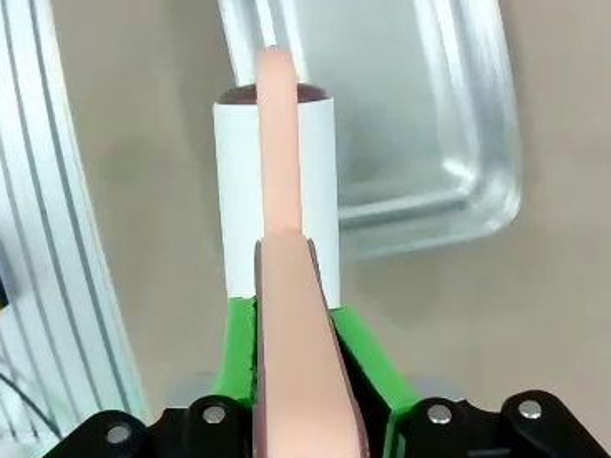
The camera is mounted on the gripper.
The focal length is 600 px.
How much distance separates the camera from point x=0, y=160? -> 509 millimetres
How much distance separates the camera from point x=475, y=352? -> 363 millimetres
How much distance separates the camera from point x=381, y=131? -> 337 millimetres
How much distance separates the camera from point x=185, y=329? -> 371 millimetres
